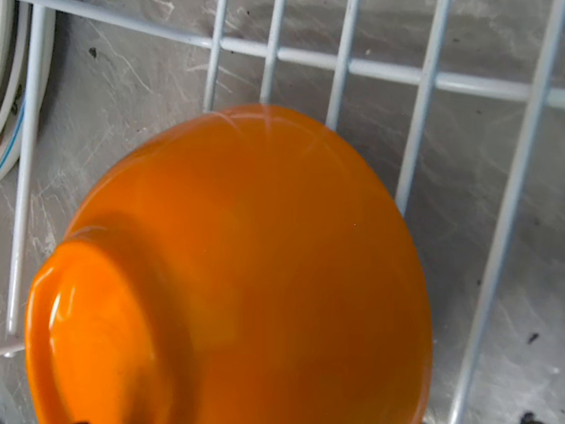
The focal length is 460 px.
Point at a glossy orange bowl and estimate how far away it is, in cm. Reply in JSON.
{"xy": [227, 319], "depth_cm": 9.0}
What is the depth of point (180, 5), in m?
0.199
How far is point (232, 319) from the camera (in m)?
0.090
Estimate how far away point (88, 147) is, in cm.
24.1
